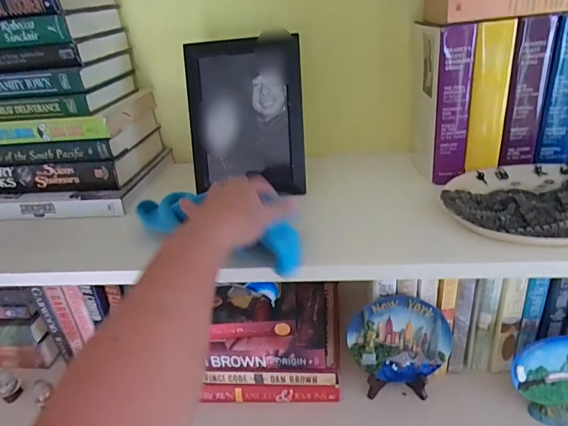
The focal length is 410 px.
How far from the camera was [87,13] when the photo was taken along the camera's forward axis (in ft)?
1.710

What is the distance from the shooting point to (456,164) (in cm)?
51.1

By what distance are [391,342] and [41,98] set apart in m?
0.571

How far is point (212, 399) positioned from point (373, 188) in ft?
1.302

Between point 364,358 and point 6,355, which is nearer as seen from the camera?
point 364,358

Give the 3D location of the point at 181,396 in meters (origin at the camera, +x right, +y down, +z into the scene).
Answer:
(-0.069, 0.124, 0.274)

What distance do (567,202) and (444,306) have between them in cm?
21.2

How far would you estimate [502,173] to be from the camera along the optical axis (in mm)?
499

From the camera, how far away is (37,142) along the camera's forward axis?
535 mm

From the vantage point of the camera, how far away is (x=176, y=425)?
270 mm

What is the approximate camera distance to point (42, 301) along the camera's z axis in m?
0.635

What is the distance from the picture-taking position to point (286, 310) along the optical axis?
1.987 ft

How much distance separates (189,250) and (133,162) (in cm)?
31.4

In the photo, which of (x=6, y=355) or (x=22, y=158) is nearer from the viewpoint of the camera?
(x=22, y=158)

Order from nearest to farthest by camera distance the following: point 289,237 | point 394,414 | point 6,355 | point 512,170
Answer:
point 289,237, point 512,170, point 6,355, point 394,414

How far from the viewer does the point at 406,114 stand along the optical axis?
23.82 inches

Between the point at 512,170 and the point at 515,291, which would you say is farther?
the point at 515,291

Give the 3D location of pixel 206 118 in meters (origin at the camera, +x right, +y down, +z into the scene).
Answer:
(-0.104, -0.126, 0.542)

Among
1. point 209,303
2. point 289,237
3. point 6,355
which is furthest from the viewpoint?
point 6,355

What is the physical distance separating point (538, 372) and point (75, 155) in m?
0.685

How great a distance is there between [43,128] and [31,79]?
0.060m

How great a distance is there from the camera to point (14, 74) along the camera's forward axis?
0.512 m

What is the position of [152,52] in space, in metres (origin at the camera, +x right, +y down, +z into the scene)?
(-0.202, -0.247, 0.627)
